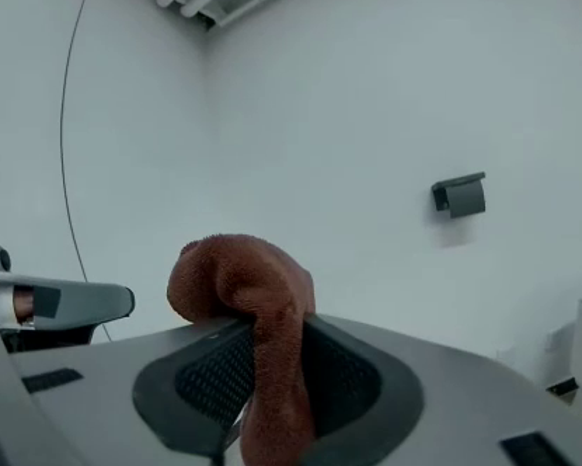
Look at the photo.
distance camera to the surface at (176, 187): 35 inches
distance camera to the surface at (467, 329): 27 inches
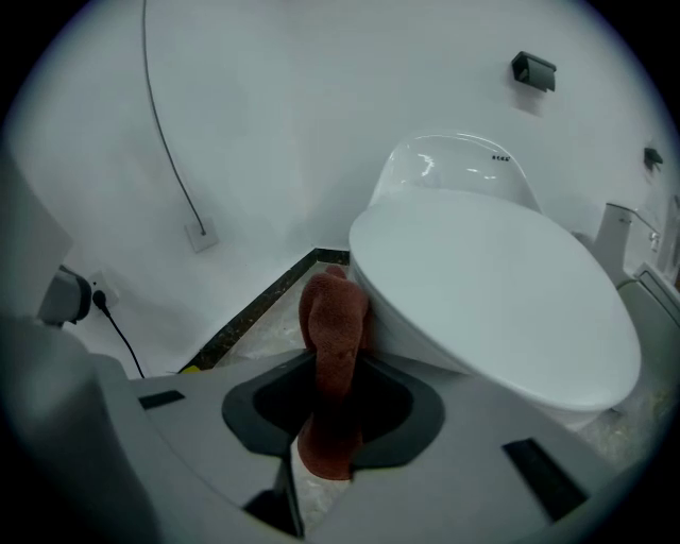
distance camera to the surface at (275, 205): 26 inches
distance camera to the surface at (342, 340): 3 inches
